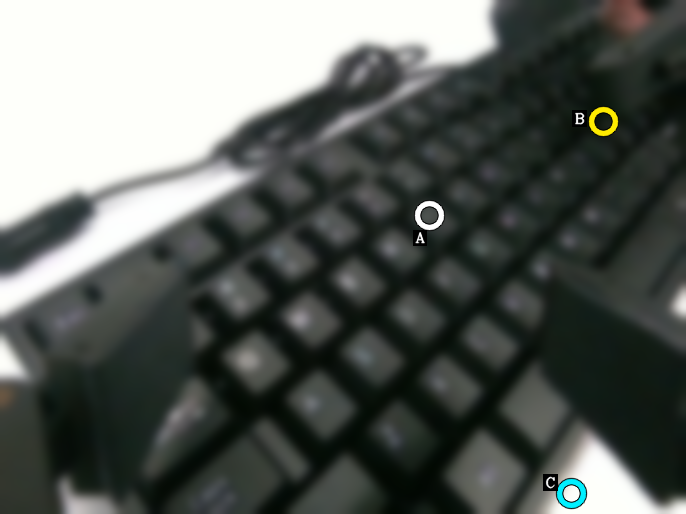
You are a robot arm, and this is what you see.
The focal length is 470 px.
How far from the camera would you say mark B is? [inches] around 8 inches
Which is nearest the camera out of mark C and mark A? mark C
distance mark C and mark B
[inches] around 6 inches
